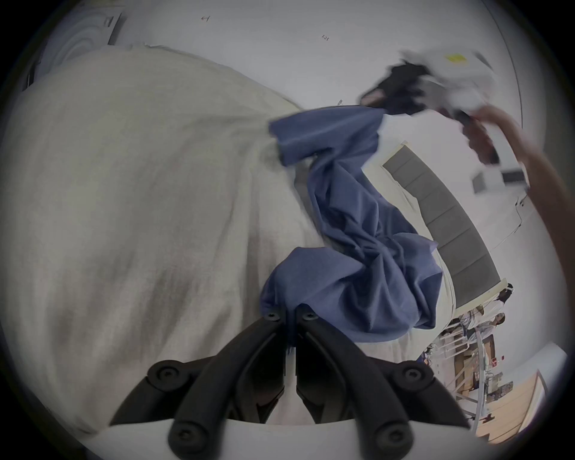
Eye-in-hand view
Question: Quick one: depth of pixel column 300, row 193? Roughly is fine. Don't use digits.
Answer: twenty-one centimetres

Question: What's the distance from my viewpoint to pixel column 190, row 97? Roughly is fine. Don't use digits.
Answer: nineteen centimetres

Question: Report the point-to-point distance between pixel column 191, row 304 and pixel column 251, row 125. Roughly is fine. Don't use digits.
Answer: twenty-seven centimetres

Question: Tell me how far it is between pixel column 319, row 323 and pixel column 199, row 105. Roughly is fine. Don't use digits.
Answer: thirty-one centimetres

